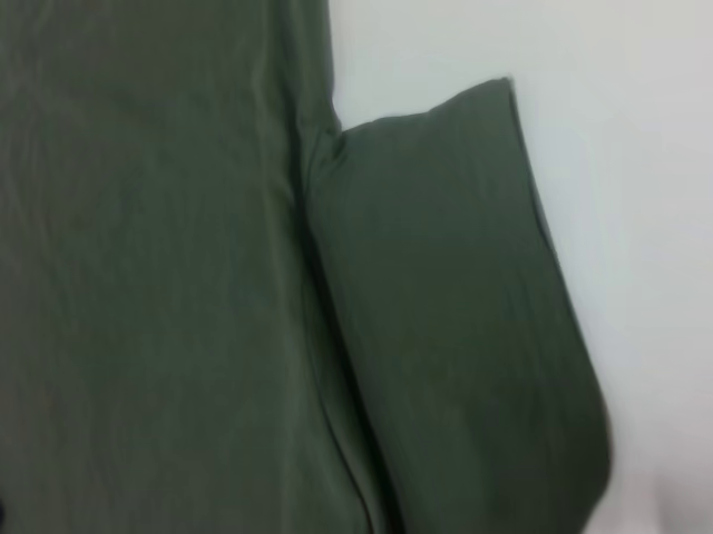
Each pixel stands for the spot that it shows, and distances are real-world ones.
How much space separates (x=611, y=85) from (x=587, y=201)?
0.040 m

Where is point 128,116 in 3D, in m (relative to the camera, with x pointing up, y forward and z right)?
(0.090, 0.398, -0.137)

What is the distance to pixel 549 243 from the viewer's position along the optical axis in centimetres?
23.3

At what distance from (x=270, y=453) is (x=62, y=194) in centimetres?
23.7

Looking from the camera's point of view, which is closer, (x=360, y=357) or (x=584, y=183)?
(x=584, y=183)

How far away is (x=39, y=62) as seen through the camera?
0.477 metres

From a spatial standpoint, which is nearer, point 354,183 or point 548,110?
point 548,110

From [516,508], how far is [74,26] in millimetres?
411

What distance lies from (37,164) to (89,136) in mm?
64

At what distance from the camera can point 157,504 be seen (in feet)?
1.111

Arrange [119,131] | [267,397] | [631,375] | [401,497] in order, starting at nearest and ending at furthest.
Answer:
[631,375]
[401,497]
[267,397]
[119,131]

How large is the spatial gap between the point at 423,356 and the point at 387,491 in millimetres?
53

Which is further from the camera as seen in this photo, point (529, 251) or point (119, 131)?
point (119, 131)

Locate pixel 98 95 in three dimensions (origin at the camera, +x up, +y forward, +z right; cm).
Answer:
(10.7, 42.1, -16.3)

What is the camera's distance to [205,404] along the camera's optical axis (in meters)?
0.328

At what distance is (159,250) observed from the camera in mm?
364

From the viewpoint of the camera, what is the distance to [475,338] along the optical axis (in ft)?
0.804

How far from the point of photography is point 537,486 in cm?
22.4

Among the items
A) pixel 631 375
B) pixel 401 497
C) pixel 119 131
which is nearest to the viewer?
pixel 631 375

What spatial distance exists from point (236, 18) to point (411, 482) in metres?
0.246

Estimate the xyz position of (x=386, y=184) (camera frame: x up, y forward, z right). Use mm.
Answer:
(35, 278, 9)

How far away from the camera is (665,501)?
0.204 meters

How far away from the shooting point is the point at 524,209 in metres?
0.240
